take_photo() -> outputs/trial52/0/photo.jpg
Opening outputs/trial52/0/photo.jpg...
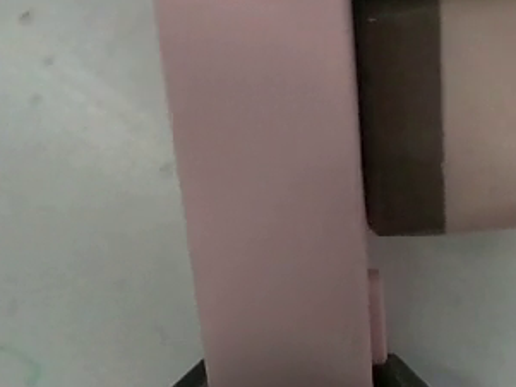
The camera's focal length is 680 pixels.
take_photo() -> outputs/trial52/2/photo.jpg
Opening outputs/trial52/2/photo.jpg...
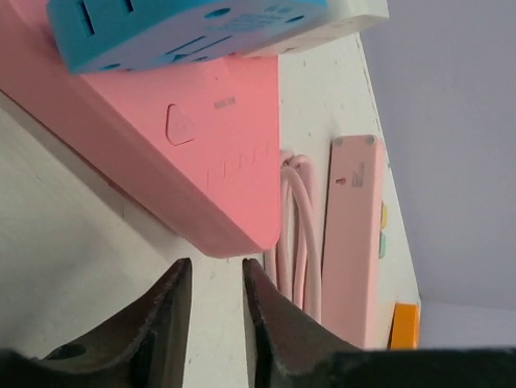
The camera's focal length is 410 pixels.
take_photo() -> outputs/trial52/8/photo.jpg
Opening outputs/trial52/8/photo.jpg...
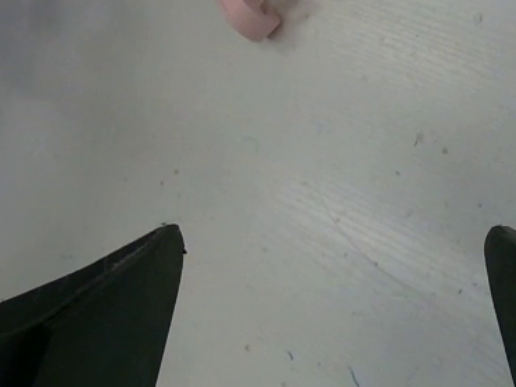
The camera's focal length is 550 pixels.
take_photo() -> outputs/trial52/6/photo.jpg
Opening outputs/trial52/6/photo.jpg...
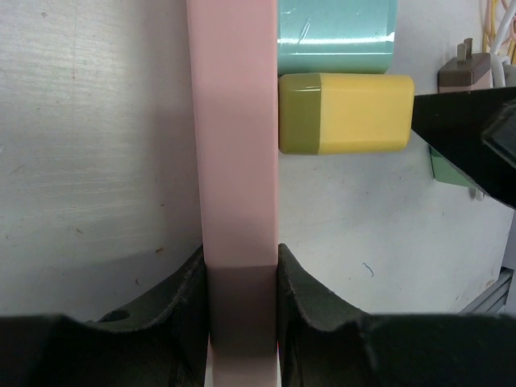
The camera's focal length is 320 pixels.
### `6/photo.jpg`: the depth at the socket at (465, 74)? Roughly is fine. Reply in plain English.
The camera is 0.24 m from the socket at (465, 74).

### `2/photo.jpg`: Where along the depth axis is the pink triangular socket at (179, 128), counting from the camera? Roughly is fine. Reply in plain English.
Somewhere near 0.13 m.

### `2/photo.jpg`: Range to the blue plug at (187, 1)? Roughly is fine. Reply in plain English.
It's roughly 0.08 m from the lens.

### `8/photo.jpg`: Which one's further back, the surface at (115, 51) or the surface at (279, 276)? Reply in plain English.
My answer is the surface at (115, 51).

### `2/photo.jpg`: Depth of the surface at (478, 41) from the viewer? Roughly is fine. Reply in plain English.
It's about 0.48 m away.

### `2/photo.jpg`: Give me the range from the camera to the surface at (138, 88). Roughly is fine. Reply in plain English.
I'd say 0.12 m.

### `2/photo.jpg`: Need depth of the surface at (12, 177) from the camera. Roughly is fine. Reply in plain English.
0.12 m, roughly.

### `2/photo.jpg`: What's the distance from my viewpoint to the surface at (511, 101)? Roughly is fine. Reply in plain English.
0.52 m.

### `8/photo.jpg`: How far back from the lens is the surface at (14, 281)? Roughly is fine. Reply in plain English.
Estimated at 0.49 m.

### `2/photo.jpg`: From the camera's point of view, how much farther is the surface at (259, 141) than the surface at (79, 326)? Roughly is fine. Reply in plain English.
Just about 0.03 m.

